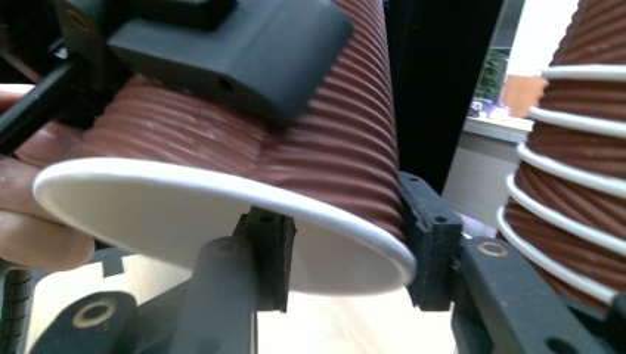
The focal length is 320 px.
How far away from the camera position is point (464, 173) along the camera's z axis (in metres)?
2.18

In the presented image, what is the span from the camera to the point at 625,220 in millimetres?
84

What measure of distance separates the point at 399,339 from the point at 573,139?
0.29 metres

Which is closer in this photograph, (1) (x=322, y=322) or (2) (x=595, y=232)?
(2) (x=595, y=232)

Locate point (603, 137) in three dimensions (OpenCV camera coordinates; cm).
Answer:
(8.0, -1.1, 8.8)

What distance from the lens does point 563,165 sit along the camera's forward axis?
0.318ft

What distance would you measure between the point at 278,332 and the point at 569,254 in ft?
0.94

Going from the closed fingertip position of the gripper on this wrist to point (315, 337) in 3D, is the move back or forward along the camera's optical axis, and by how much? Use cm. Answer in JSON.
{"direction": "forward", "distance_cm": 20.8}

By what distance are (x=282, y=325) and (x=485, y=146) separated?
2.15m

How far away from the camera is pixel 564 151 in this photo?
0.322ft

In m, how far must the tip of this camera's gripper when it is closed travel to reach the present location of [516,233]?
0.07

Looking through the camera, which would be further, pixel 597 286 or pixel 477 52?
pixel 477 52

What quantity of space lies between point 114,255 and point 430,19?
1.55 metres

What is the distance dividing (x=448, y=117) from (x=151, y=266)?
56.82 inches

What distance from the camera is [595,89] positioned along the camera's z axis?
90 mm

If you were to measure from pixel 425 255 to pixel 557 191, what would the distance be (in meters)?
0.06

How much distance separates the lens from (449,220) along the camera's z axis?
3.02 inches

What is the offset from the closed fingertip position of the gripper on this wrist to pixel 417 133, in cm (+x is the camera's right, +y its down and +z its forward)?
(50.0, -21.7, 144.8)

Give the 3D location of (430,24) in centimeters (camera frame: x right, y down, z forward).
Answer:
(54.0, -69.8, 146.2)

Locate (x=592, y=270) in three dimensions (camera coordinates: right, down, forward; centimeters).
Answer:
(7.9, 2.6, 9.0)

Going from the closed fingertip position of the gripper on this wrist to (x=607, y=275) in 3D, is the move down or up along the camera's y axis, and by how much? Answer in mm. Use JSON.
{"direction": "down", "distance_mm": 20}

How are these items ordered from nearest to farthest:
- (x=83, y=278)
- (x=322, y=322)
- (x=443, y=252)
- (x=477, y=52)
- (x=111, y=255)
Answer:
(x=443, y=252)
(x=322, y=322)
(x=83, y=278)
(x=111, y=255)
(x=477, y=52)

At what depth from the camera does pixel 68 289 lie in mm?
349

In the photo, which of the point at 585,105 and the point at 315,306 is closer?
the point at 585,105

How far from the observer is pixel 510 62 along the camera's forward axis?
2874 mm

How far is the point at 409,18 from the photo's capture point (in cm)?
146.3

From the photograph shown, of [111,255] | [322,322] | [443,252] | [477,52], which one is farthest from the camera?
[477,52]
